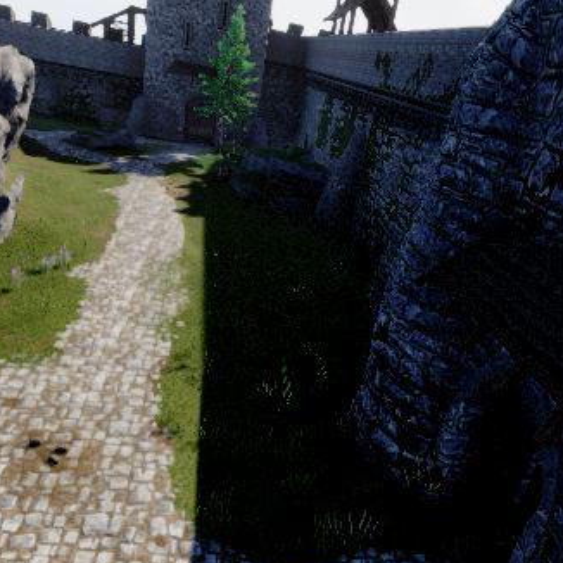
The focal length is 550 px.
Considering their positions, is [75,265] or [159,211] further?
[159,211]

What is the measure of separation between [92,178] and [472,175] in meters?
26.4

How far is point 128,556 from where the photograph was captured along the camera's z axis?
9245 mm

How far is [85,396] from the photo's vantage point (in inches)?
521

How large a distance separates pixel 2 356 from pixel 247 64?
1293 inches

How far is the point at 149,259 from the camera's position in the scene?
73.4 ft

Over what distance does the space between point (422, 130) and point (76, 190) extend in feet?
56.6

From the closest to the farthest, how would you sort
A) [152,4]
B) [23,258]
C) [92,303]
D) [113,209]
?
[92,303]
[23,258]
[113,209]
[152,4]

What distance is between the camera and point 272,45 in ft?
170

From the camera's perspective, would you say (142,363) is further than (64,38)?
No

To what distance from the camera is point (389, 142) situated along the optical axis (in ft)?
89.1

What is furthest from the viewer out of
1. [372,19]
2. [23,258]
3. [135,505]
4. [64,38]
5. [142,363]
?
[64,38]

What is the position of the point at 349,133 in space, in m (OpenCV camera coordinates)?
(4.32, -8.98, 34.87)

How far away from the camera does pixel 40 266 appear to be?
65.1 feet

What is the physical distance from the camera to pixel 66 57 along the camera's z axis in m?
51.2

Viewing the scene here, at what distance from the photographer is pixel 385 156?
2743 centimetres

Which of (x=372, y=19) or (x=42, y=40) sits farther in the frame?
(x=42, y=40)

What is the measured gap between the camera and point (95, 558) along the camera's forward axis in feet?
29.9

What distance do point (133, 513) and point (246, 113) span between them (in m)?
37.0

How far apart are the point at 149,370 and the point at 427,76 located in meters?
15.6

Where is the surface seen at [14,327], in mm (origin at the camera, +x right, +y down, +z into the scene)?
(-7325, 1332, 15698)

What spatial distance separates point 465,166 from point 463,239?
57.2 inches

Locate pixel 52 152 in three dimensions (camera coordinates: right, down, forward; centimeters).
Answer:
(-1420, -787, 3639)
